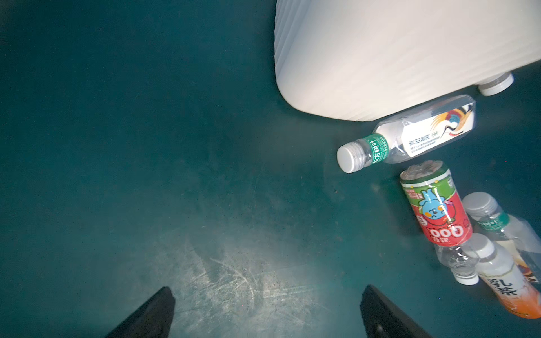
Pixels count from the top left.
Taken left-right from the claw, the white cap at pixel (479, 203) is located thirty-seven centimetres to the right.
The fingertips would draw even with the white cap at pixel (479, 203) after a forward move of twenty-one centimetres.
